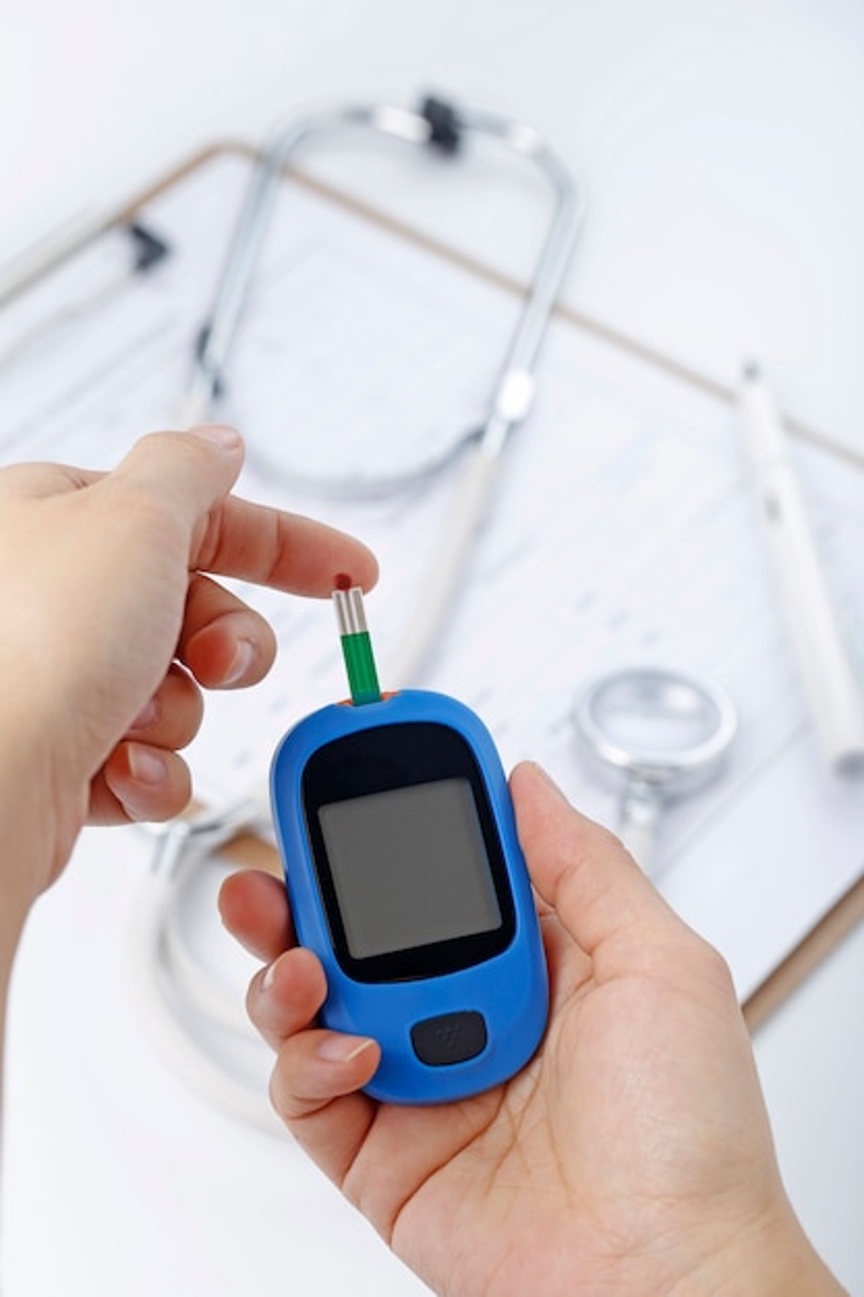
Query: How far into the scene is the blue glucose meter at [413, 889], counting from the camera? (Unit: inches)
Result: Roughly 21.8 inches.
Query: Report the depth value at the stethoscope at [469, 504]. (Unit: inches)
Result: That's 27.9 inches.
Query: The stethoscope at [469, 504] to the blue glucose meter at [413, 889], how far? (Unit: inches)
Result: Roughly 7.2 inches in a straight line.
Query: Please tell me the depth of the meter display screen at [407, 852] as seen from the camera. (Unit: inches)
Result: 21.8 inches.
Query: What's the depth of point [614, 1076] in this frame? (Unit: inches)
Result: I'd say 21.1 inches.
Query: What depth would a depth sensor at the camera report for point [618, 726]? (Unit: inches)
Result: Looks like 26.6 inches.
Query: How far from point [618, 726] is the meter display screen at [407, 852]? (Unit: inches)
Result: Close to 5.3 inches.
